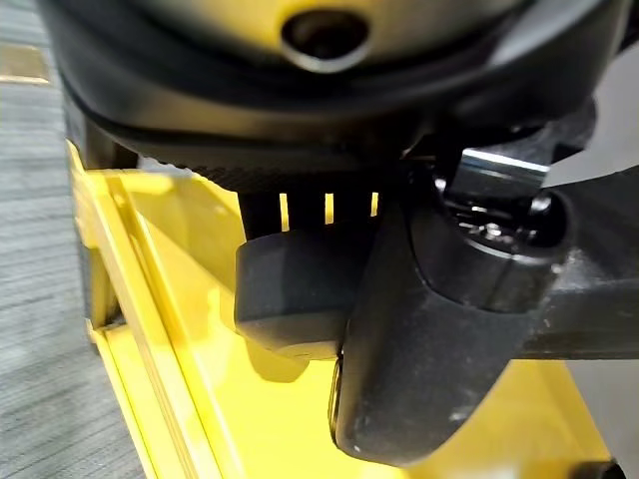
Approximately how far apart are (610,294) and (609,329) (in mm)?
11

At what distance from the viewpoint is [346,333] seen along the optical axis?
3.28 inches

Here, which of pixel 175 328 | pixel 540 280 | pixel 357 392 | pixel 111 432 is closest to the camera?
pixel 540 280

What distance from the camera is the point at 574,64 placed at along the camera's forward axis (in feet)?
0.143

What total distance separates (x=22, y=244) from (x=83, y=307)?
0.571 feet

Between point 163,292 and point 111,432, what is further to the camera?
point 111,432

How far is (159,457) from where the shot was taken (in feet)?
1.479

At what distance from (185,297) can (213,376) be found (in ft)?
0.147

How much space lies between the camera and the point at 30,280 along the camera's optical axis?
1.938ft

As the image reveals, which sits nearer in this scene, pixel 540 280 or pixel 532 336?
pixel 540 280

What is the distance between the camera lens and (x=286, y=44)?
0.042 m

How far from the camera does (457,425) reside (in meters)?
0.070

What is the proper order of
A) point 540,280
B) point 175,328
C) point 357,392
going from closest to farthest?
point 540,280, point 357,392, point 175,328

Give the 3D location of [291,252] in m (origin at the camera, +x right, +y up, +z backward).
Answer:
(-0.013, 0.000, -0.092)

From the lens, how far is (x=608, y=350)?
0.273 ft

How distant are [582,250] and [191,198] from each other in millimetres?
190

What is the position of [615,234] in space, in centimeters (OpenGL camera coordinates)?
(7.5, 0.5, -8.0)

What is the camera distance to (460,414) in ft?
0.221

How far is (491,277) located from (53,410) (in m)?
0.772

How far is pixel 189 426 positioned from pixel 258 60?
0.542 ft

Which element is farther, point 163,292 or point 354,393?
point 163,292

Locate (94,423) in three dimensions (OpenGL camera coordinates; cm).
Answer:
(-44.6, -32.0, -55.9)

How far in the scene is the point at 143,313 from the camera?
0.507ft
